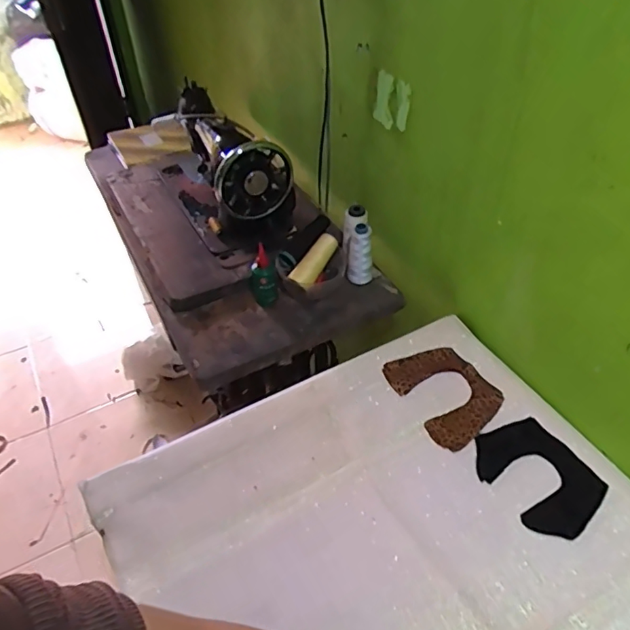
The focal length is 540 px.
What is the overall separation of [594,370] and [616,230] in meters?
0.197

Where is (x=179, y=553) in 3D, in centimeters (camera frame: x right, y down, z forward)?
(-16.1, 28.3, 63.8)

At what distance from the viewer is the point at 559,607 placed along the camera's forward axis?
57.6cm

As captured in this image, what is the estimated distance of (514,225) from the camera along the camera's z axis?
0.715 metres

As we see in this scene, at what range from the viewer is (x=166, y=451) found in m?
0.724

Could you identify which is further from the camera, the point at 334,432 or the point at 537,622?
the point at 334,432

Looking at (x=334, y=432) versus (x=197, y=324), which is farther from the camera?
(x=197, y=324)

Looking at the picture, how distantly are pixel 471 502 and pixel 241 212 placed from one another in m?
0.588

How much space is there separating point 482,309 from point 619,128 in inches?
13.88

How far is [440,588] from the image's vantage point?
597 millimetres

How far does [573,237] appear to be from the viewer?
62.1 centimetres

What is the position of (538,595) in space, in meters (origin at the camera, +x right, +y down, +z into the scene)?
(0.243, 0.306, 0.586)

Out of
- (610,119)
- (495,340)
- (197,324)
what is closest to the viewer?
(610,119)

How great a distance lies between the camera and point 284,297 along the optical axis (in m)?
0.947

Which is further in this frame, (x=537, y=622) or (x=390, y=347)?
(x=390, y=347)

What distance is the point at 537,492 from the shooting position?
672 millimetres

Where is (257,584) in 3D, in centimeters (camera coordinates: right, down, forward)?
(-6.6, 30.8, 61.5)

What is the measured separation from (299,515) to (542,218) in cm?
47.4

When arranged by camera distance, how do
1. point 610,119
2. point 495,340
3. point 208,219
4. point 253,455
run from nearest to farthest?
point 610,119 → point 253,455 → point 495,340 → point 208,219

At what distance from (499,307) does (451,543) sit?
345mm

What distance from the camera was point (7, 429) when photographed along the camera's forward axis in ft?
5.561

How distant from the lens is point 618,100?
20.91 inches

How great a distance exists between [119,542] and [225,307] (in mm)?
415
